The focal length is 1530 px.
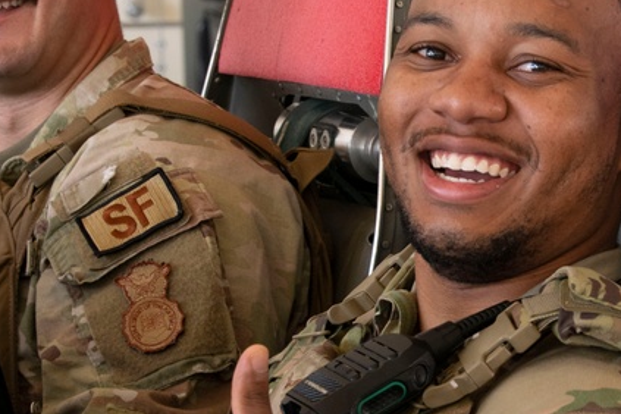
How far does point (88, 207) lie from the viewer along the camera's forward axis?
5.38ft

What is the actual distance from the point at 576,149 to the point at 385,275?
289mm

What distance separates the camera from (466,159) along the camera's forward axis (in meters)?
1.35

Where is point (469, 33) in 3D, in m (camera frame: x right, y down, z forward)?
(0.14, -0.16, 1.38)

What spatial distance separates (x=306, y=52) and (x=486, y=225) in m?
0.74

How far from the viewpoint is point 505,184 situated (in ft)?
4.40

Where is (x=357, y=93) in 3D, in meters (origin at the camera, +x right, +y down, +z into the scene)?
(0.06, -0.14, 1.91)

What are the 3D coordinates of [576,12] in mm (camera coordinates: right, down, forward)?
(238, -174, 1358)

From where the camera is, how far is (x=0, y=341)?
1727 mm

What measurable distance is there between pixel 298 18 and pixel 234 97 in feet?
0.86

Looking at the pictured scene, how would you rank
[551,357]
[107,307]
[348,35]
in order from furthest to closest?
[348,35]
[107,307]
[551,357]

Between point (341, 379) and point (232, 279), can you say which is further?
point (232, 279)

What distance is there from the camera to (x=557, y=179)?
1347mm

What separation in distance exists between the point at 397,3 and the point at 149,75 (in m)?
0.36

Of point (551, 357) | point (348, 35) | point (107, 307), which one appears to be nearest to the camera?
point (551, 357)

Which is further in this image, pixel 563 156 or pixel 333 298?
pixel 333 298

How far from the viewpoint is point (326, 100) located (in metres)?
2.14

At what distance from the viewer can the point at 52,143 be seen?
183 centimetres

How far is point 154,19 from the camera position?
632cm

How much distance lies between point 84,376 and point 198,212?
21cm

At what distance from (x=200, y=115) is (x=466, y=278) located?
546 mm

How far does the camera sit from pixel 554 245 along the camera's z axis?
137 cm

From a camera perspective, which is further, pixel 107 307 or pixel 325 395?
pixel 107 307
